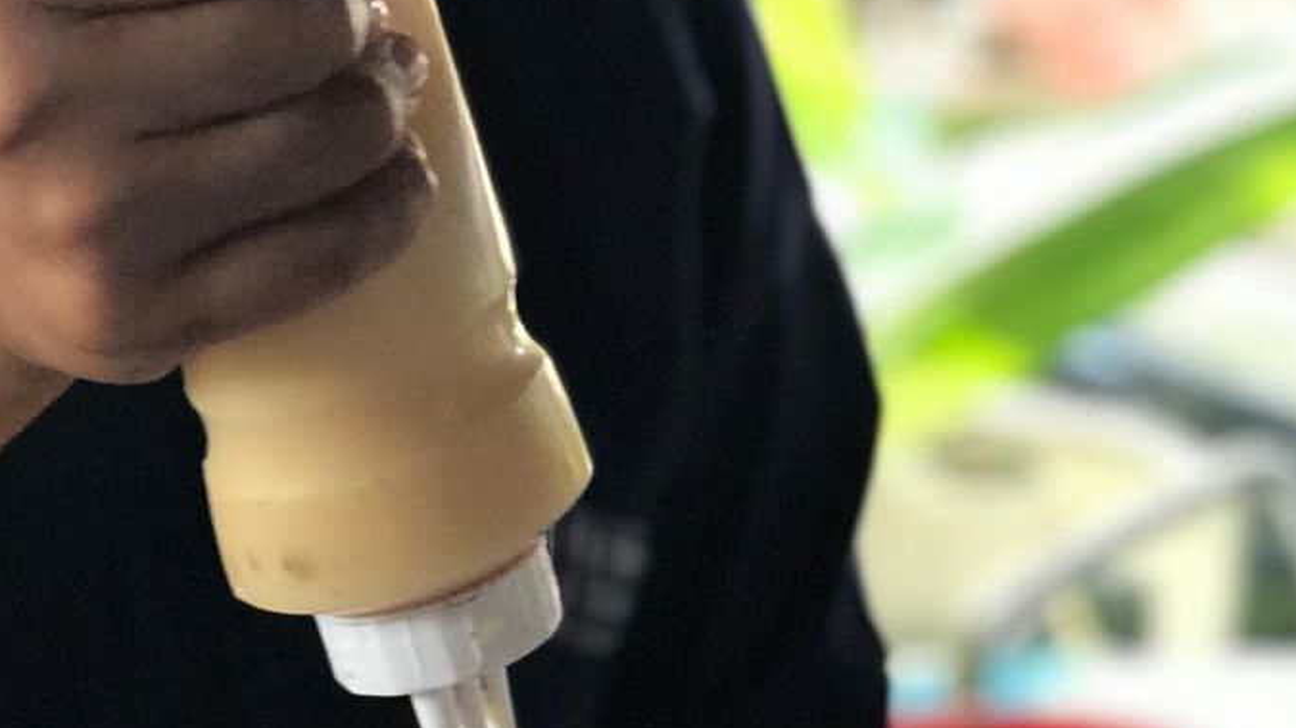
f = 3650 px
Prompt: Compute the depth of the white bottle cap @ [454, 659] in camera coordinates.
Response: 68.8 cm

